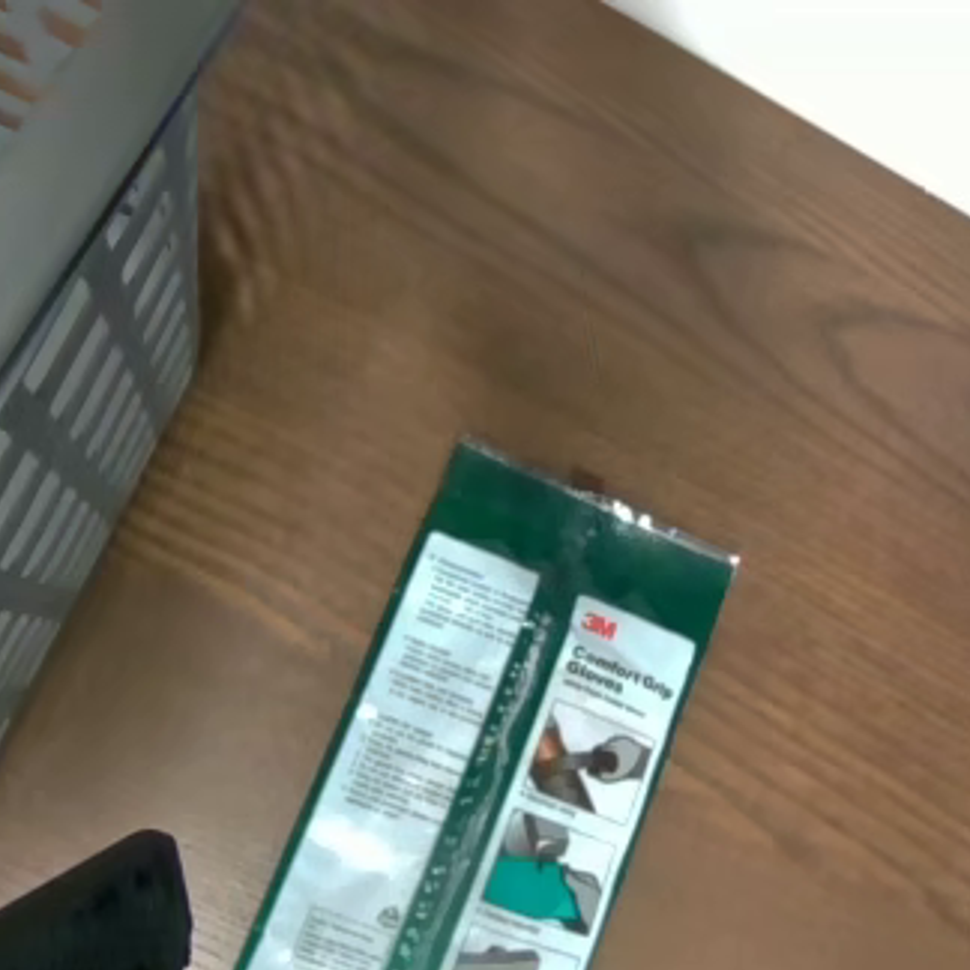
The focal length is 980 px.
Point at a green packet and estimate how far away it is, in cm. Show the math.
Location: (450, 872)
Edge pixels: (327, 754), (623, 876)
Apparent size = sqrt((623 - 327)^2 + (876 - 754)^2) = 320 px
Real size ≈ 13.6 cm
Distance from the camera = focal length * real size / apparent size = 980 * 13.6 / 320 = 41.6 cm
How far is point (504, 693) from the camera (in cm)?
41.6
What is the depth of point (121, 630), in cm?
39.4
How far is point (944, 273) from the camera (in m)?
0.524
